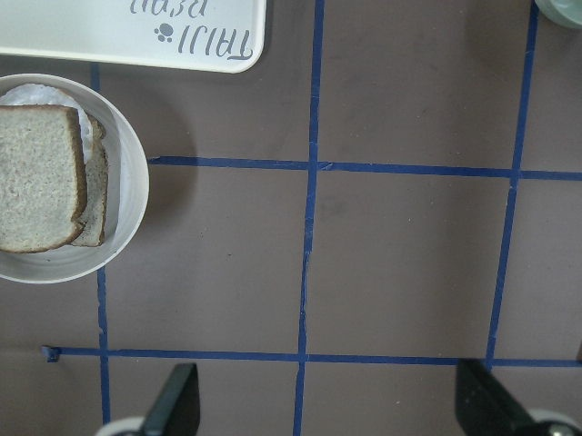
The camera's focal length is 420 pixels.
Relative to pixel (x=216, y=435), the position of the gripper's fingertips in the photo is higher.
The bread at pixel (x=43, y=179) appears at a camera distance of 39 cm.
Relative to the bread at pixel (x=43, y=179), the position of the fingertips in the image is lower.
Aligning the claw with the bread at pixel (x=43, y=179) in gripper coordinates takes 24 cm left and 7 cm up.
